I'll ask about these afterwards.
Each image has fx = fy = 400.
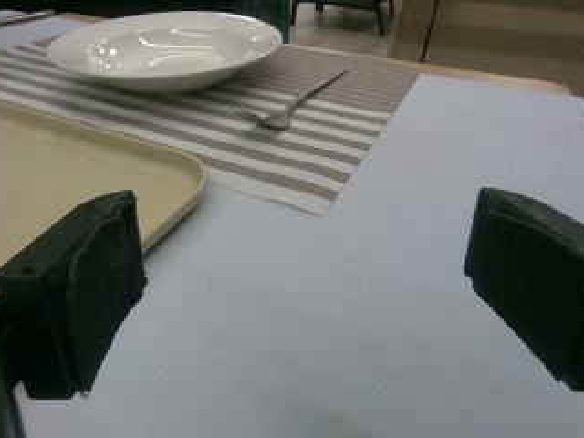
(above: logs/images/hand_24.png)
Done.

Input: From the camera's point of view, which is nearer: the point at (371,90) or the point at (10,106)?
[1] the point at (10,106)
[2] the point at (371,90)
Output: [1] the point at (10,106)
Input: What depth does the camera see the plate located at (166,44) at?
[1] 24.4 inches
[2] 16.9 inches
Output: [2] 16.9 inches
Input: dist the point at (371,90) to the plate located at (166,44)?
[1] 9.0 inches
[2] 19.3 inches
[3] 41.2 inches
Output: [1] 9.0 inches
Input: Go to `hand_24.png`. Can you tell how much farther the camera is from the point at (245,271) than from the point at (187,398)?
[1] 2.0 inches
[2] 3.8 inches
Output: [1] 2.0 inches
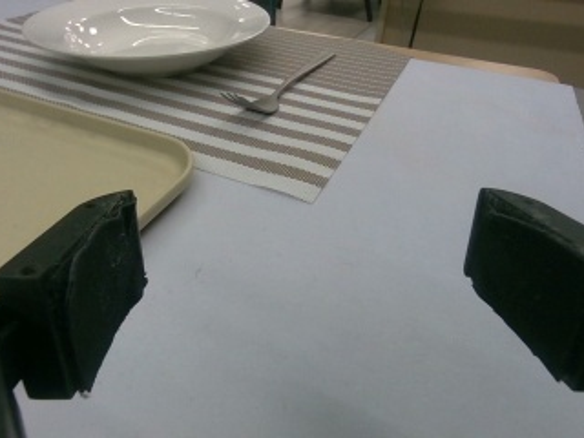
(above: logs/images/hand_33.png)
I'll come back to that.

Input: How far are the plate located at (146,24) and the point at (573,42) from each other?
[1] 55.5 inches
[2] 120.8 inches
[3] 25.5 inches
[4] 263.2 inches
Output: [1] 55.5 inches
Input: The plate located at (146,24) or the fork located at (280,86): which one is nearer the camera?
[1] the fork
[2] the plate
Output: [1] the fork
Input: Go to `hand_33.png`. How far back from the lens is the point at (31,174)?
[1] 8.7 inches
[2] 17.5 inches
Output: [1] 8.7 inches
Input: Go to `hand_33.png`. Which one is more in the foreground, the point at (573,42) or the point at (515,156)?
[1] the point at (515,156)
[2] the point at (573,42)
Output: [1] the point at (515,156)
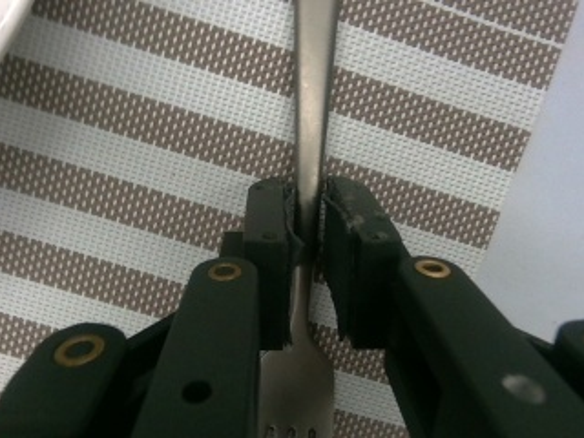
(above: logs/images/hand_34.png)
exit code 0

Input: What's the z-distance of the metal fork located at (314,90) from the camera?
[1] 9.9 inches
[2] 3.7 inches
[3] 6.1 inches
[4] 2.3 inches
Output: [2] 3.7 inches
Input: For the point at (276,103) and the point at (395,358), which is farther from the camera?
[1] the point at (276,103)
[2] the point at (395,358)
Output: [1] the point at (276,103)
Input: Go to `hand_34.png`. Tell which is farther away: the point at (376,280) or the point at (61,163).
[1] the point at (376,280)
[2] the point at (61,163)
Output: [2] the point at (61,163)
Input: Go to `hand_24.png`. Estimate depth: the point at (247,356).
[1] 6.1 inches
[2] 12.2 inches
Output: [1] 6.1 inches
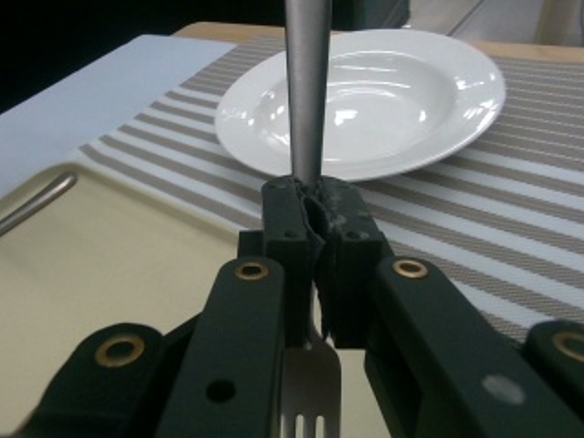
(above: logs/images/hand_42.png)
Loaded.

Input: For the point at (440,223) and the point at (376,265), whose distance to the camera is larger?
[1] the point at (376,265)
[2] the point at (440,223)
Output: [2] the point at (440,223)
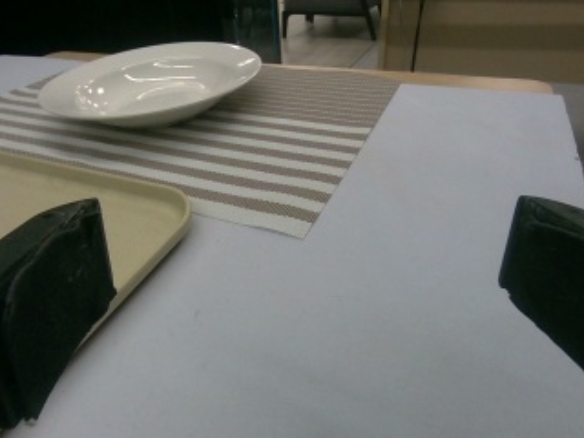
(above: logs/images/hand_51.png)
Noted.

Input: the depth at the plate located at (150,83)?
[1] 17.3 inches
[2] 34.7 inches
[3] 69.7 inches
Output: [1] 17.3 inches
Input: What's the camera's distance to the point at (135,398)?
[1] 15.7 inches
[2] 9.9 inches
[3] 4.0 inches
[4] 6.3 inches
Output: [4] 6.3 inches
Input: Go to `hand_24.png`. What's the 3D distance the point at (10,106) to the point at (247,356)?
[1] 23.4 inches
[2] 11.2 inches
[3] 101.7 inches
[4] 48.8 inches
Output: [2] 11.2 inches
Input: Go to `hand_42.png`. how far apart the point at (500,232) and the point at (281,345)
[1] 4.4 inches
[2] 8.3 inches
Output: [2] 8.3 inches
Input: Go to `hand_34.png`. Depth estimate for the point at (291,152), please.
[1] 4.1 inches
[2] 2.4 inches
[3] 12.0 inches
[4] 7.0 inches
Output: [1] 4.1 inches
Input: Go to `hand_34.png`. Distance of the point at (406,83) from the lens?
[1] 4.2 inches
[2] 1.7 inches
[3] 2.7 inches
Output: [1] 4.2 inches
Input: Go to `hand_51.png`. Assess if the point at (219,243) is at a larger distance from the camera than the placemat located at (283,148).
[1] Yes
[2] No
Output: [2] No
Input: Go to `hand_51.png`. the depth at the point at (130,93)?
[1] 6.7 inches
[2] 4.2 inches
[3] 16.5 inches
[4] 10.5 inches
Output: [3] 16.5 inches
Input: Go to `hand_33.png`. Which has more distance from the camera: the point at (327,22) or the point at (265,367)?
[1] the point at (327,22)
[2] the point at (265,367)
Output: [1] the point at (327,22)
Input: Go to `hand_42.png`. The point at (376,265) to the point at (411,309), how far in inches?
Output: 0.7 inches
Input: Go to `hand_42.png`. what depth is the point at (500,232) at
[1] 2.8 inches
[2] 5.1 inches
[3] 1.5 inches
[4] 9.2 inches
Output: [4] 9.2 inches
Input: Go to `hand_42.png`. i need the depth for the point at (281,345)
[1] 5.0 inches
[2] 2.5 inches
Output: [2] 2.5 inches
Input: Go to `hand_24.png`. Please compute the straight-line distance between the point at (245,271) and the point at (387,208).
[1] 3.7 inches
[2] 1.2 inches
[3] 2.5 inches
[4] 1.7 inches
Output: [1] 3.7 inches
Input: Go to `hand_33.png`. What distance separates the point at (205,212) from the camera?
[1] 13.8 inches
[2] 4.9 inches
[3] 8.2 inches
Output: [3] 8.2 inches
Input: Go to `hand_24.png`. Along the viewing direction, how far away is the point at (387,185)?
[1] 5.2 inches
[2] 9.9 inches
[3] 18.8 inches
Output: [2] 9.9 inches
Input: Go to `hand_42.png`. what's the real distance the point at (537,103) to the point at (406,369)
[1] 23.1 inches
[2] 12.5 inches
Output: [2] 12.5 inches
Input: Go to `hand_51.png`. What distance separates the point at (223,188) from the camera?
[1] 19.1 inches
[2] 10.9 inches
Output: [2] 10.9 inches
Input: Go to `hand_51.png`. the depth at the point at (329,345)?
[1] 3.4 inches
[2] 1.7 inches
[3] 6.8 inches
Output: [3] 6.8 inches
